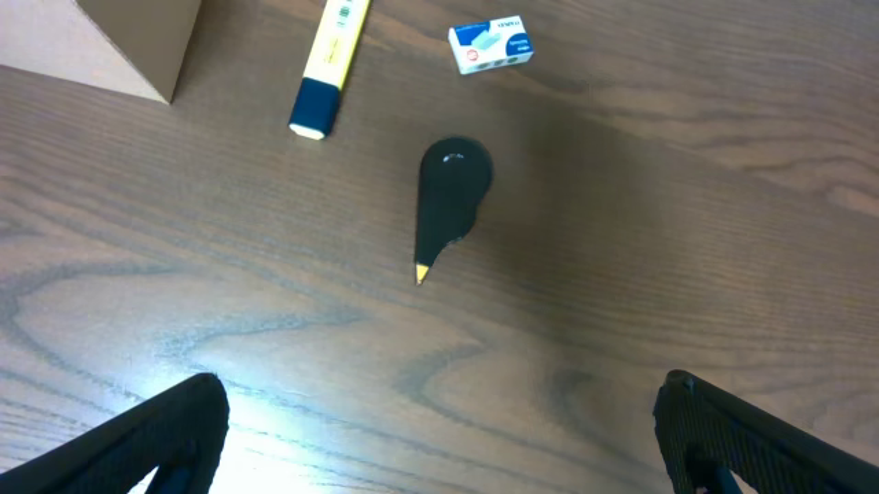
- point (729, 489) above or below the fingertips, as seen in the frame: Below
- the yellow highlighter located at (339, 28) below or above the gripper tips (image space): Above
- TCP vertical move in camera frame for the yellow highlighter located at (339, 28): Up
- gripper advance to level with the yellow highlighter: 9.8 in
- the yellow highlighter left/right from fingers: Left: 2.5 in
